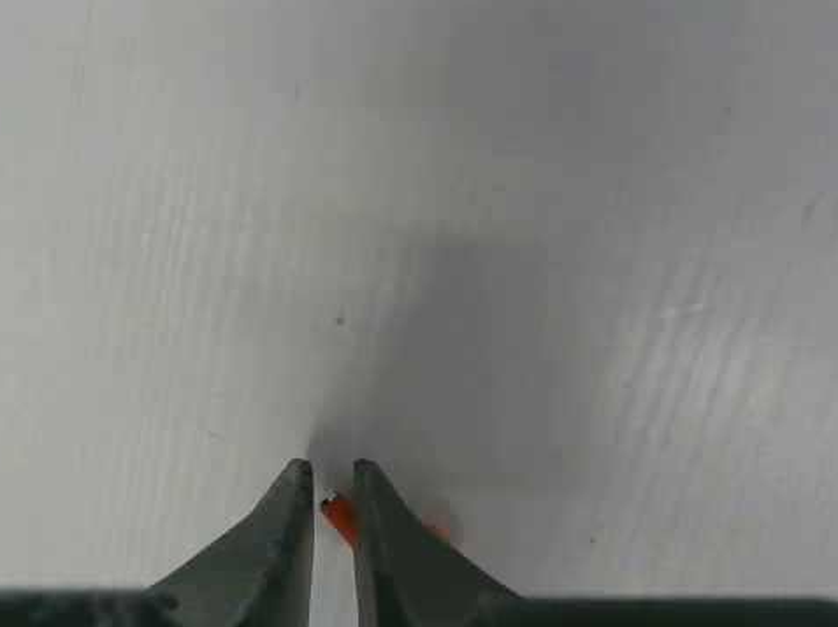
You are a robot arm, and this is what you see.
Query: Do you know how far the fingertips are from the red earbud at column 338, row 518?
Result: 0.012 metres
